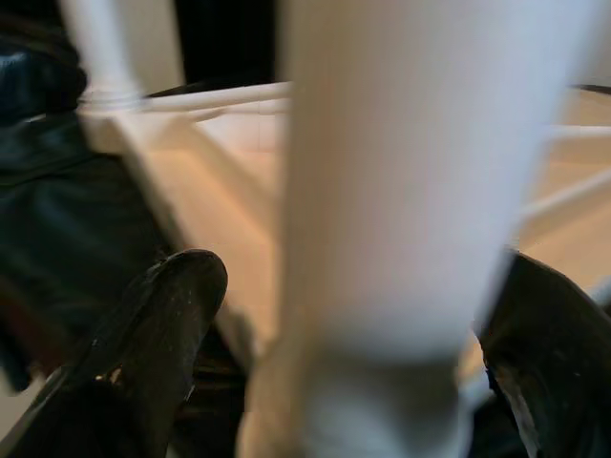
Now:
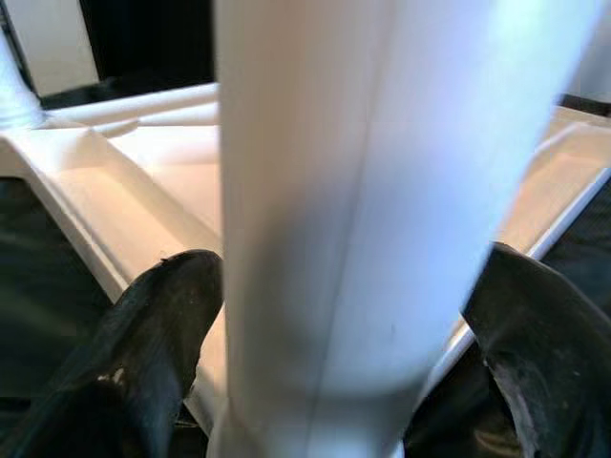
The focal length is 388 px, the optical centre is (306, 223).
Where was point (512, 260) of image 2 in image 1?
on the gripper
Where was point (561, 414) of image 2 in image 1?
on the gripper
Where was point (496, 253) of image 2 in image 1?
on the gripper
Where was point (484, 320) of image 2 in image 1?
on the gripper
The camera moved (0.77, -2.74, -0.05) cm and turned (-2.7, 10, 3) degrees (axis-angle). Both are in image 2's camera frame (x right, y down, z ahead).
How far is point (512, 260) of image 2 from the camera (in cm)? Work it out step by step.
Same point in image 1: it moves with the camera, so can't triangulate
Depth: about 7.4 cm
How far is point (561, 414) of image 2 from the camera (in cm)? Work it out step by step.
Same point in image 1: it moves with the camera, so can't triangulate
Depth: about 6.1 cm
